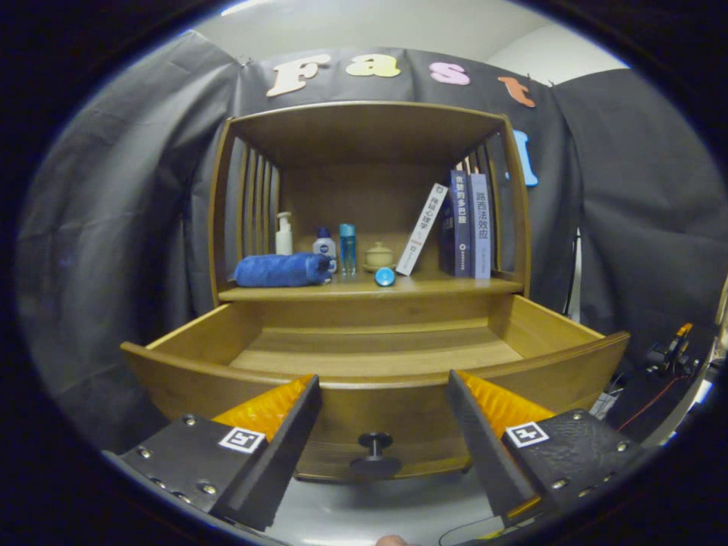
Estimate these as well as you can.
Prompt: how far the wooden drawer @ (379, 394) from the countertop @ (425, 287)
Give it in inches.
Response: 10.7

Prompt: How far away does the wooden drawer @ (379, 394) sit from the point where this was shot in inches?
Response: 5.7

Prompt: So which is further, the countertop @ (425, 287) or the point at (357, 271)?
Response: point at (357, 271)

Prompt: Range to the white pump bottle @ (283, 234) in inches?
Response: 23.9

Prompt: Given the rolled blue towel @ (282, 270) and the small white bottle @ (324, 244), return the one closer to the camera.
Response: rolled blue towel

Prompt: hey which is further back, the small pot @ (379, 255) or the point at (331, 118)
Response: small pot @ (379, 255)

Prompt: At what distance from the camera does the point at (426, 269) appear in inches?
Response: 26.7

